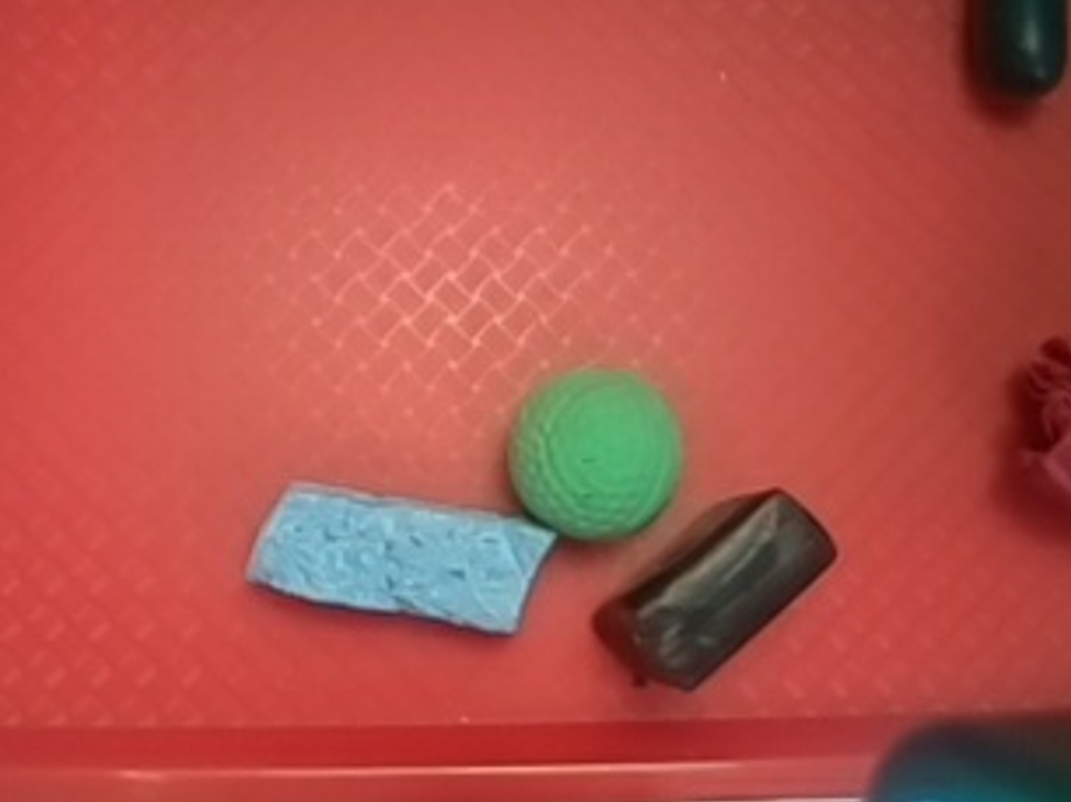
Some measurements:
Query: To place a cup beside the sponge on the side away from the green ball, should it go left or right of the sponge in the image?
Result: Left.
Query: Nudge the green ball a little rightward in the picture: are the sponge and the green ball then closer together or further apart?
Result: Further apart.
